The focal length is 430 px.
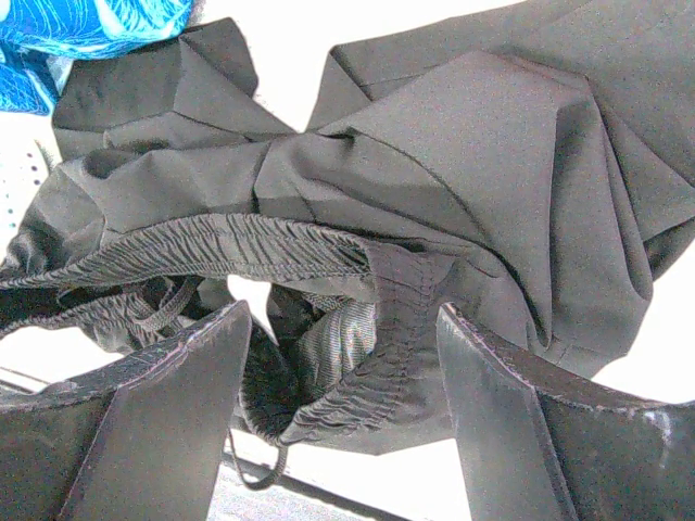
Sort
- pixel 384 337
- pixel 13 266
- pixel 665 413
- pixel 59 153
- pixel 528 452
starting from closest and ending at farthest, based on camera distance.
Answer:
pixel 665 413
pixel 528 452
pixel 384 337
pixel 13 266
pixel 59 153

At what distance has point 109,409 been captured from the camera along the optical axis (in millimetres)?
65

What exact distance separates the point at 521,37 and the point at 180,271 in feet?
0.72

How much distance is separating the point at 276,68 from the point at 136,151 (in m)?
0.10

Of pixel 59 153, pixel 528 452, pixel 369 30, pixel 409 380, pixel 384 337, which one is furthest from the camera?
pixel 59 153

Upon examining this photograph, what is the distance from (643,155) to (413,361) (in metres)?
0.13

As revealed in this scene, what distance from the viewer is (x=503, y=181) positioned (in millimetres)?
173

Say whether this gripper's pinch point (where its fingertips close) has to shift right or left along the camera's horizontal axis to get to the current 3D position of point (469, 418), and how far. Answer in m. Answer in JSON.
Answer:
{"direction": "right", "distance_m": 0.032}

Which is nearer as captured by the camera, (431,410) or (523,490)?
(523,490)

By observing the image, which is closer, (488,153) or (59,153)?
(488,153)

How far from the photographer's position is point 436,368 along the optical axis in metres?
0.18

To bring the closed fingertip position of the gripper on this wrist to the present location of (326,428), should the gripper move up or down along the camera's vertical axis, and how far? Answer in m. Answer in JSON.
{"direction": "down", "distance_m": 0.055}

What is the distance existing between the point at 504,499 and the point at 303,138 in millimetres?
187

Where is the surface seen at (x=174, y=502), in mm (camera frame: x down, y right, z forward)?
(51, -38, 88)

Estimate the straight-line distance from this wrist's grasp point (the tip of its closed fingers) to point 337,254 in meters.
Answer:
0.04

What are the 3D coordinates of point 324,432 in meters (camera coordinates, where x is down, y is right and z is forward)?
(0.076, -0.014, 0.186)

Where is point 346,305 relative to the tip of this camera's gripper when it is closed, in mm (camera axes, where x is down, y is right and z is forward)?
(6, 0, 76)

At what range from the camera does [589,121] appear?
168 mm

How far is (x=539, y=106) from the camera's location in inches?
6.41

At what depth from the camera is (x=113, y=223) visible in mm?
240

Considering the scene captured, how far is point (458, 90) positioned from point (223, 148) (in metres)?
0.13

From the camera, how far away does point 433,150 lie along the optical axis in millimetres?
184

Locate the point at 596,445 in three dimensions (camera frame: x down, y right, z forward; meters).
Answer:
(0.022, 0.028, 0.050)

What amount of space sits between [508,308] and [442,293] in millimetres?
27

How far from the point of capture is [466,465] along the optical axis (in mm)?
106

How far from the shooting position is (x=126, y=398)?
70 millimetres

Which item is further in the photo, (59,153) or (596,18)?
(59,153)
